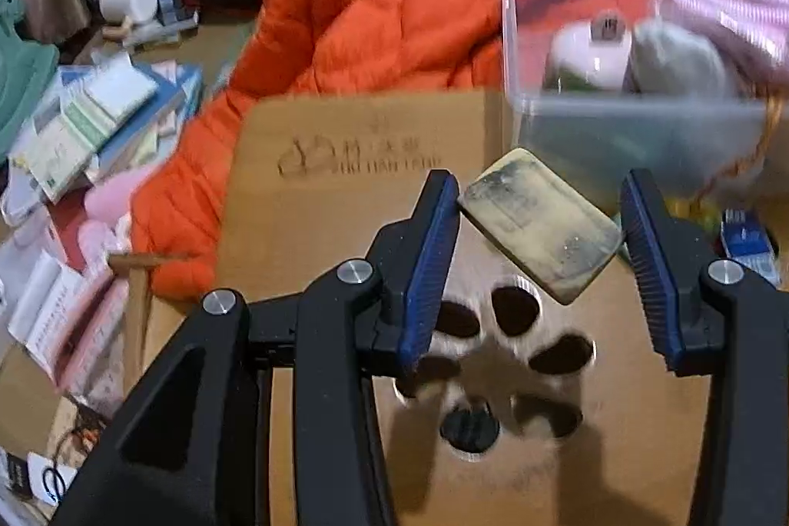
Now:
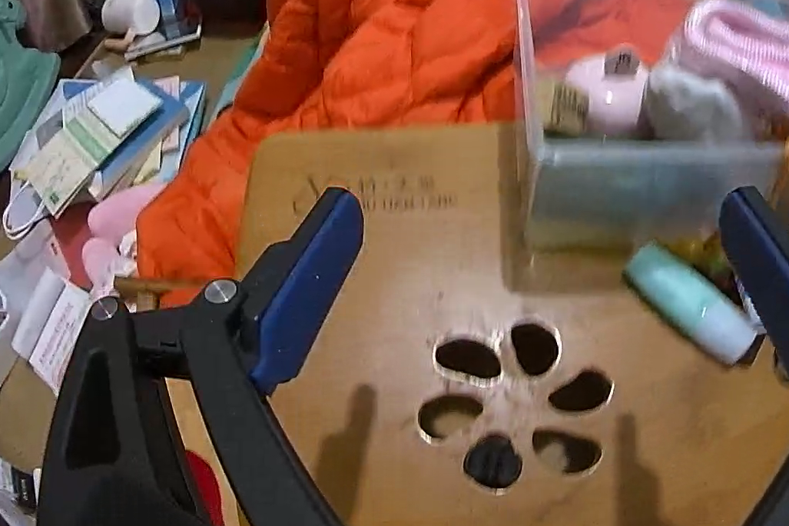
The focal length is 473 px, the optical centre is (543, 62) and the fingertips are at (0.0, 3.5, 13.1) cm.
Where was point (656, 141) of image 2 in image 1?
[640, 96]
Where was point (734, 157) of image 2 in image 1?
[718, 114]
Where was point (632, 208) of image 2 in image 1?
[616, 165]
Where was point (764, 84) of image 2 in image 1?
[747, 41]
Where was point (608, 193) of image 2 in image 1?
[590, 150]
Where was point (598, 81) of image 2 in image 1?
[584, 45]
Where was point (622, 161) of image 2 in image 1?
[604, 115]
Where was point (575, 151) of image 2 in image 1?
[555, 102]
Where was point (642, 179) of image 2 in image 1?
[625, 135]
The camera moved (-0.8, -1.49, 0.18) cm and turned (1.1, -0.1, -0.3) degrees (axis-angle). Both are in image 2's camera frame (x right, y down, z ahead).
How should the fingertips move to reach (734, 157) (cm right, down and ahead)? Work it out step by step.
In image 1: (718, 114)
Lens distortion: too large to triangulate
Depth by eye ≈ 17.7 cm
Right of the camera ≈ 7.7 cm
Down from the camera ≈ 3.8 cm
From the fingertips = (right, down, depth) - fingertips = (7.7, 3.8, 17.7) - (0.0, 3.5, 13.1) = (7.7, 0.3, 4.6) cm
Between the fingers? no
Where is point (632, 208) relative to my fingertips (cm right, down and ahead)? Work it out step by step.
In image 1: (616, 165)
Lens distortion: too large to triangulate
Depth by eye ≈ 19.5 cm
Right of the camera ≈ 3.9 cm
Down from the camera ≈ 6.3 cm
From the fingertips = (right, down, depth) - fingertips = (3.9, 6.3, 19.5) - (0.0, 3.5, 13.1) = (3.9, 2.8, 6.4) cm
Between the fingers? no
